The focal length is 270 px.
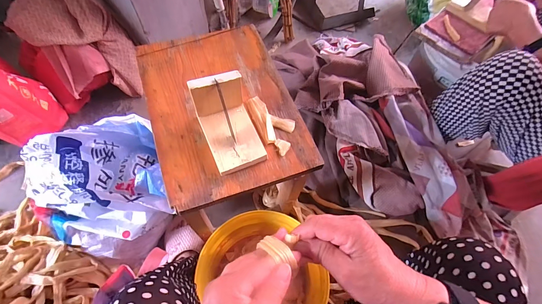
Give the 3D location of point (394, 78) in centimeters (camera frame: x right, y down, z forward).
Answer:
(30.6, -18.1, 67.3)

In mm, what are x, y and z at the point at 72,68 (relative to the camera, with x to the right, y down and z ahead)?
(-582, -246, 800)

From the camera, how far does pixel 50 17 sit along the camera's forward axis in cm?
72.5

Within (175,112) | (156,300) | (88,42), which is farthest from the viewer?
(88,42)

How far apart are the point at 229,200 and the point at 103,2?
0.668 m

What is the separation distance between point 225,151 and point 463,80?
0.538 meters

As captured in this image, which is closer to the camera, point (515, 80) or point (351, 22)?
point (515, 80)

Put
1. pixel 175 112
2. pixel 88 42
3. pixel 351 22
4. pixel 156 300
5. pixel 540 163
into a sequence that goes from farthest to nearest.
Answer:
pixel 351 22 → pixel 88 42 → pixel 540 163 → pixel 175 112 → pixel 156 300

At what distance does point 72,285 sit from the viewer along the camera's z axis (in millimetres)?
597

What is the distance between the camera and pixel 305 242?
0.906ft

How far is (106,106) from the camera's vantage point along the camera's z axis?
3.085ft

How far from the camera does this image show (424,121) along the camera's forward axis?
66.7 centimetres

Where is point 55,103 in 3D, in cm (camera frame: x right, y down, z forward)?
(-64.1, -14.5, 80.8)

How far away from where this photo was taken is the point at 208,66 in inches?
19.64

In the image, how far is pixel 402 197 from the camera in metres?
0.637

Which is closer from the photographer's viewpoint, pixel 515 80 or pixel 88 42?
pixel 515 80

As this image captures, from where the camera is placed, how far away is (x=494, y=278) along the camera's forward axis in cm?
32.2

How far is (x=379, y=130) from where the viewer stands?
64.8 centimetres

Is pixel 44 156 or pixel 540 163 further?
pixel 540 163

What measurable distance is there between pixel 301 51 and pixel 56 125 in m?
0.827

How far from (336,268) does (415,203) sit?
48.2cm

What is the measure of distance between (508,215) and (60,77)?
137.1 centimetres

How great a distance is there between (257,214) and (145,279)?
278 millimetres
